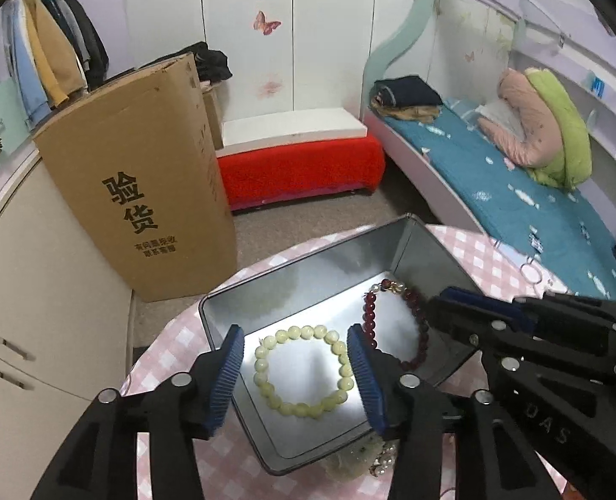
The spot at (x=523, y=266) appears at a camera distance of 22 centimetres.
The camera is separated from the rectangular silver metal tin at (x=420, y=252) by 17 centimetres.
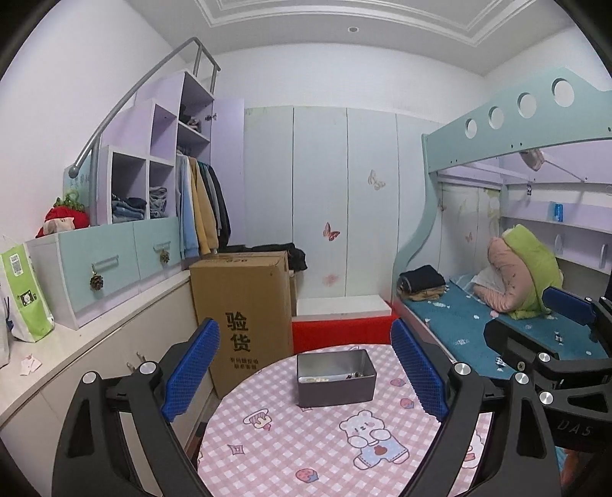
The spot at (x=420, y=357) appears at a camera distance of 8 centimetres.
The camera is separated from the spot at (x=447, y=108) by 155 centimetres.
